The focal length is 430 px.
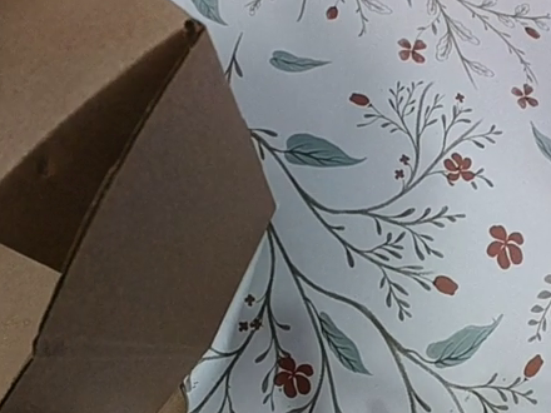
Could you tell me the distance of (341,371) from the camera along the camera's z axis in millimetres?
149

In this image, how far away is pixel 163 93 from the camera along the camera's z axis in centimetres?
7.1

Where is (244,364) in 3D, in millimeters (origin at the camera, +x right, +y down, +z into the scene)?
(-11, 60, 155)

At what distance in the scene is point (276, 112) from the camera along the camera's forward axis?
18.0 cm

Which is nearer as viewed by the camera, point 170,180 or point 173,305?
point 170,180

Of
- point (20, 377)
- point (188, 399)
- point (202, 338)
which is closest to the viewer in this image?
point (20, 377)

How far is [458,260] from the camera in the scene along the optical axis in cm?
15.2

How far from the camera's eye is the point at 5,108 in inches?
2.86

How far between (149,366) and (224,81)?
7.4cm

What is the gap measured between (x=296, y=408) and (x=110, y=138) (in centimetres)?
12.0

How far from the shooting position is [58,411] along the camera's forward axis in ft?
0.238

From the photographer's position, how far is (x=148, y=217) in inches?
3.13

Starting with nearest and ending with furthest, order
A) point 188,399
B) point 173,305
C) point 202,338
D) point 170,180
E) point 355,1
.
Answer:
point 170,180 → point 173,305 → point 202,338 → point 188,399 → point 355,1

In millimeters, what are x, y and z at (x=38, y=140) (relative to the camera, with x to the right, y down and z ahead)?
(-43, -12, 68)

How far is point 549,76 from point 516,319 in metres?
0.110

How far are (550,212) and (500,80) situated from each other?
61mm

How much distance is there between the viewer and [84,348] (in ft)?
0.242

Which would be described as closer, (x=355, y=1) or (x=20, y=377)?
(x=20, y=377)

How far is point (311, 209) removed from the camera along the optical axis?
0.167m

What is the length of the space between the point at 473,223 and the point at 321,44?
102mm

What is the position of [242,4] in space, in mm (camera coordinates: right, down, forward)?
(-15, -102, 200)

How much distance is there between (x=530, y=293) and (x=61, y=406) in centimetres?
15.9

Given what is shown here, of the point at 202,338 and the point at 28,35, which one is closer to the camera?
the point at 28,35
